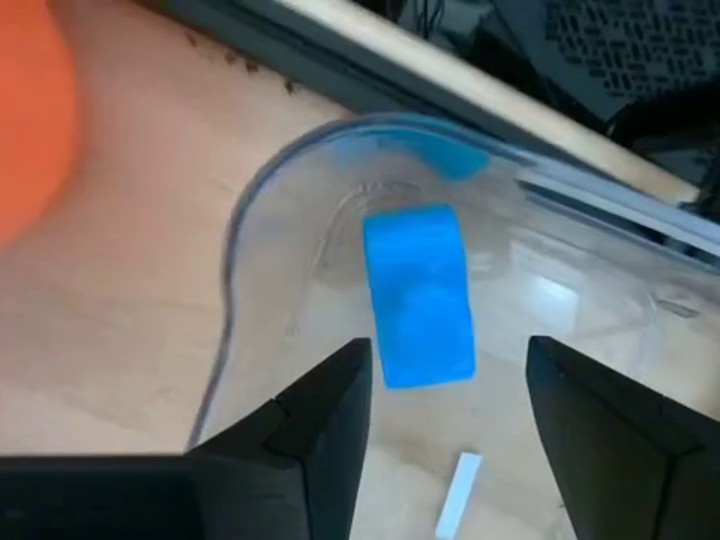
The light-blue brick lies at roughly 0.139 metres from the camera.
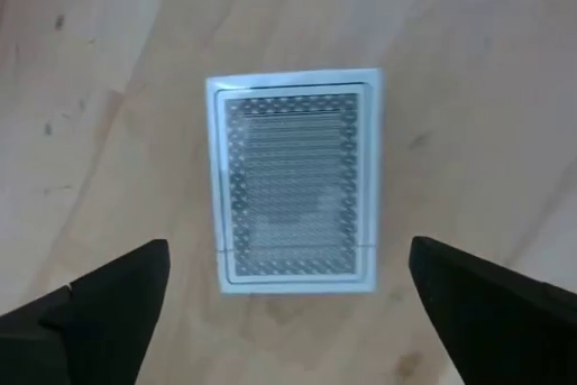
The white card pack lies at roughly 0.149 metres from the camera.
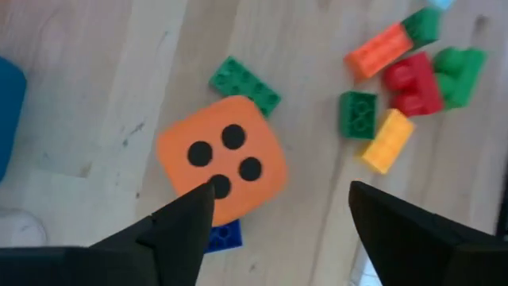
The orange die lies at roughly 0.175 metres from the camera.
